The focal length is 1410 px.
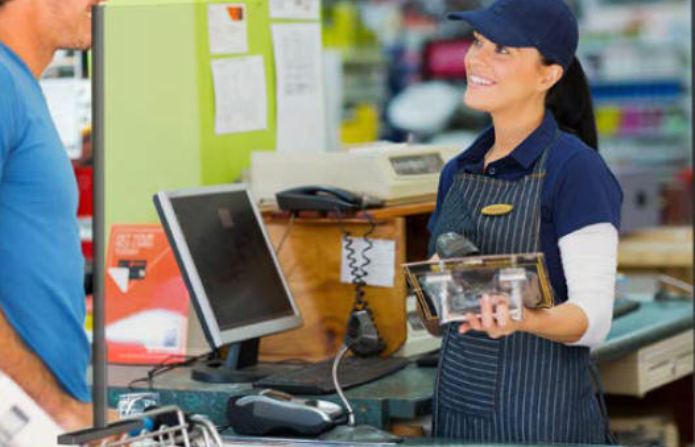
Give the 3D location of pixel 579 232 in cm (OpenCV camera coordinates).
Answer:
(42, 2, 255)

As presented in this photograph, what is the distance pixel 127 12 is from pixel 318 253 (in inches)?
29.9

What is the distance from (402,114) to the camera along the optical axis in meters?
9.05

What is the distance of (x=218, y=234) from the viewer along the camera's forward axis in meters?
3.26

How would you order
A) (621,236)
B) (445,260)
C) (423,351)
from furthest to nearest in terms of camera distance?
(621,236) > (423,351) > (445,260)

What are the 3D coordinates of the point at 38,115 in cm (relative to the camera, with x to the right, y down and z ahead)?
(-55, -19, 250)

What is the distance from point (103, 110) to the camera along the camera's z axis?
259 centimetres

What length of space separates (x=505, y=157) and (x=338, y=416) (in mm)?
624

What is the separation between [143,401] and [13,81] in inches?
35.6

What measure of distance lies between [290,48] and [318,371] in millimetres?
1024

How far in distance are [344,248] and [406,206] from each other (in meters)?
0.19

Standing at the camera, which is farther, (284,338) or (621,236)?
(621,236)

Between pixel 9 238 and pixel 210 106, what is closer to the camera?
pixel 9 238

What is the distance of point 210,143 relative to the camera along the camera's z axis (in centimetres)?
364

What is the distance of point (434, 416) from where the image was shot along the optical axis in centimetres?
285

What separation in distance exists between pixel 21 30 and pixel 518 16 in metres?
0.92

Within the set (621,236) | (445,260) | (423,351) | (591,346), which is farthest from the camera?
(621,236)

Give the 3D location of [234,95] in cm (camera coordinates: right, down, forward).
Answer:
(-30, -33, 368)

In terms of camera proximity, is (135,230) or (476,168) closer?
(476,168)

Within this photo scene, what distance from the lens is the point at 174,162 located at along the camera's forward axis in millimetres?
3605

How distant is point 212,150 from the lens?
3.65 m

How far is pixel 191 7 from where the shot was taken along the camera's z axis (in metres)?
3.58

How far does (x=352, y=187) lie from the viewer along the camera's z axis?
11.6 feet
